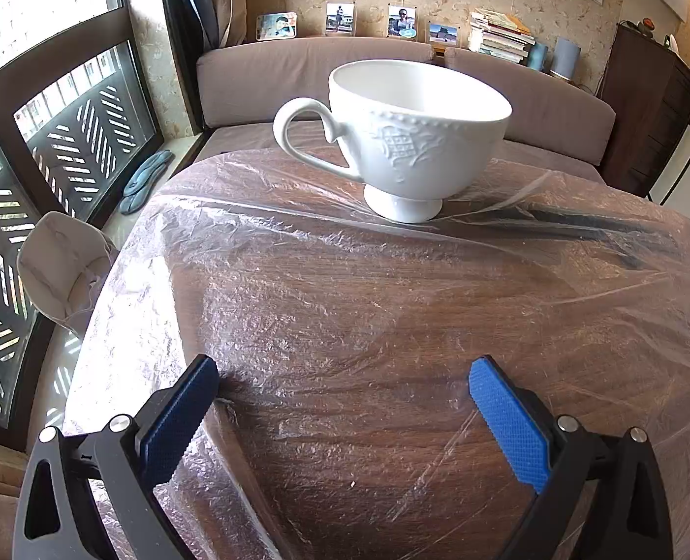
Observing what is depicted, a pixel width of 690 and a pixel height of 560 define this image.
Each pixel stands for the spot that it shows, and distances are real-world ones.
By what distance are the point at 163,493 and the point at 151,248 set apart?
0.411 feet

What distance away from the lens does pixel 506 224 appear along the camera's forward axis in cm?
15.8

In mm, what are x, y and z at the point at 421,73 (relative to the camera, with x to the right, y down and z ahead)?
(42, -114, 136)

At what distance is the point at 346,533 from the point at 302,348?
0.073 meters

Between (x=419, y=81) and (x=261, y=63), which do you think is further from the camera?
(x=261, y=63)

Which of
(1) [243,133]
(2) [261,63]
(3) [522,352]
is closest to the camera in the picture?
(3) [522,352]

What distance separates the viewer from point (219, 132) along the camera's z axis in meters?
1.079

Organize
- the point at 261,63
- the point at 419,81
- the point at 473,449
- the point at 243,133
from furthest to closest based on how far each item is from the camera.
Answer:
the point at 243,133, the point at 261,63, the point at 419,81, the point at 473,449

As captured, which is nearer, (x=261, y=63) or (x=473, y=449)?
(x=473, y=449)

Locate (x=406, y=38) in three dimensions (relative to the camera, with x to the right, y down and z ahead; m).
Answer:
(0.265, -1.033, 0.974)

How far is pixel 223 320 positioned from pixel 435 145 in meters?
0.109

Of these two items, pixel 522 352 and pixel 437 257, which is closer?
pixel 522 352

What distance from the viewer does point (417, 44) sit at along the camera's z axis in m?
0.845

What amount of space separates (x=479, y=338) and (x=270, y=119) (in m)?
1.216

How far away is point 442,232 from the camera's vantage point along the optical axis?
15.2 centimetres

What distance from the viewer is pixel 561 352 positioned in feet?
0.368

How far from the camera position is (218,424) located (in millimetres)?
96

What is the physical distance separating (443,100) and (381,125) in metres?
0.070

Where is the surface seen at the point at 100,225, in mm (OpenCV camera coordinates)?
(-859, -191, 795)

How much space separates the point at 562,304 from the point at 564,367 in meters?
0.036

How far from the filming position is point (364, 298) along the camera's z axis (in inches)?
5.07

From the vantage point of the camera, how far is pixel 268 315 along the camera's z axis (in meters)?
0.123

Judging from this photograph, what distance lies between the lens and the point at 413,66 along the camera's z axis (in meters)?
0.135
